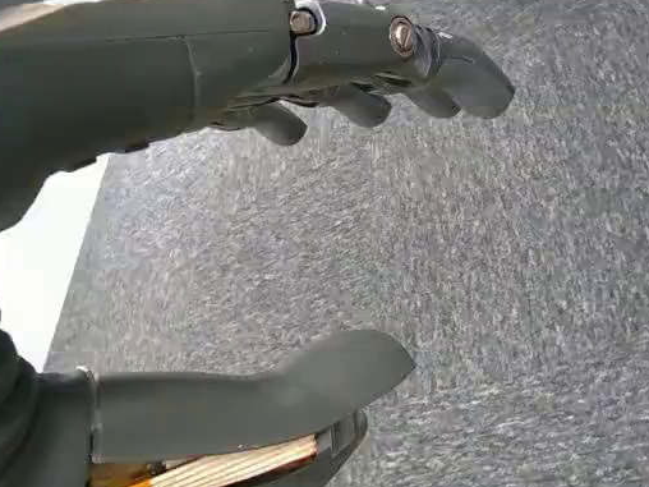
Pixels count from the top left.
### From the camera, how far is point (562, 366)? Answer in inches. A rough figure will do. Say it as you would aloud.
Twenty-two inches.

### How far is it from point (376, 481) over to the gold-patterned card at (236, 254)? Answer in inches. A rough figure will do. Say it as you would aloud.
Gold-patterned card not visible.

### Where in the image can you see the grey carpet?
(635, 281)

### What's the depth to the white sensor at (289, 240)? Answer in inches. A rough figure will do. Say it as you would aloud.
Not visible.

